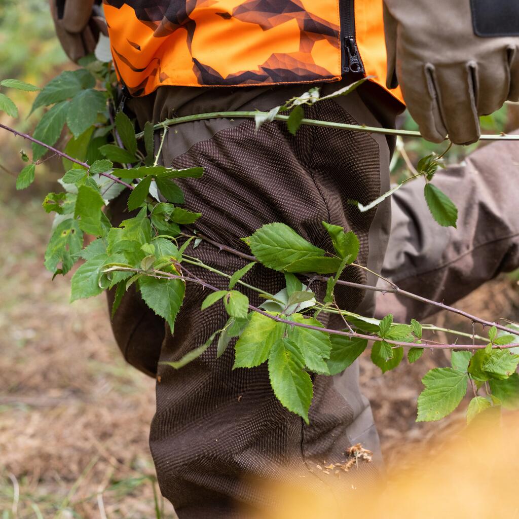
Can the hand, opened 25 millimeters, get around the black zipper pull? Return a boolean.
Answer:
true
In the real world, how long is the black zipper pull, in mm? Roughly is fine.
Answer:
41 millimeters
how long the green leaf seen at 290,377 in real life
Report lengths in mm. Roughly is fine.
Answer:
94 millimeters
